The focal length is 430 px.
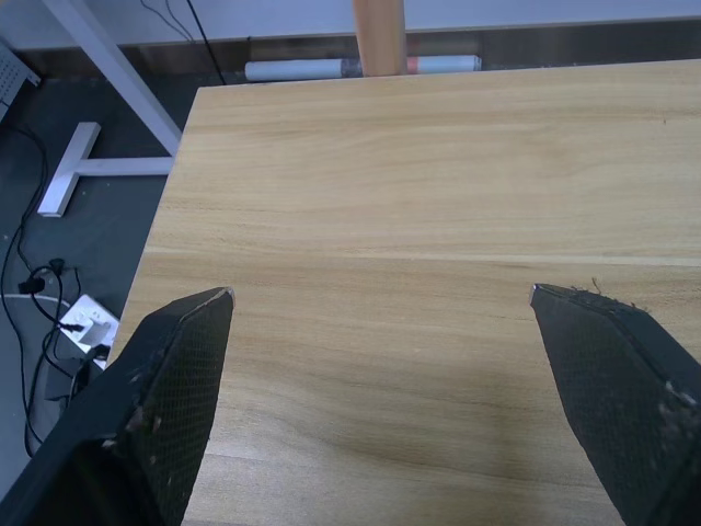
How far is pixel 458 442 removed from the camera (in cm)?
14.7

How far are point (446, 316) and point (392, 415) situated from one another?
0.141 feet

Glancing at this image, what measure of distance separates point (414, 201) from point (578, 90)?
0.10 meters

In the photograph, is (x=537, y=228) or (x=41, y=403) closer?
(x=537, y=228)

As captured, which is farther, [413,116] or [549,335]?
[413,116]

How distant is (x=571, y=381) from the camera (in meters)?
0.09

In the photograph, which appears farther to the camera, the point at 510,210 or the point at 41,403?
the point at 41,403

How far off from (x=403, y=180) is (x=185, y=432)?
15.7 centimetres

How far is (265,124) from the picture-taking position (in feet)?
0.78

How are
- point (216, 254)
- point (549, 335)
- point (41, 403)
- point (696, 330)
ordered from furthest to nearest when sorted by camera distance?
point (41, 403)
point (216, 254)
point (696, 330)
point (549, 335)

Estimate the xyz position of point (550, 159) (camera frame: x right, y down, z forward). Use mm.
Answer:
(89, -44, 191)

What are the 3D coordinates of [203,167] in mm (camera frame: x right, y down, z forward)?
(-80, -50, 233)

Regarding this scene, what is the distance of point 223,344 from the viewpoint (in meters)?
0.10

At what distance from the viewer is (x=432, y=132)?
0.695ft

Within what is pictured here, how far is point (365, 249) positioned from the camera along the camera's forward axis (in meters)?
0.19

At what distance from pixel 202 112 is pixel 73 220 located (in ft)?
3.59

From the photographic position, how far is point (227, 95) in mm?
253

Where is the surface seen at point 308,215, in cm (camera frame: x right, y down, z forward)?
(-2.0, -2.1, 20.5)

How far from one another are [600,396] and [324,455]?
4.13 inches

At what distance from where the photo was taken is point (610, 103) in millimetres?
197

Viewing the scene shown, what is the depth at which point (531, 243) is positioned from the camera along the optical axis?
6.91 inches

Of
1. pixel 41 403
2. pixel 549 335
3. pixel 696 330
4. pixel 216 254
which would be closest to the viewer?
pixel 549 335

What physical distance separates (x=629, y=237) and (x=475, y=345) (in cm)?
7.5
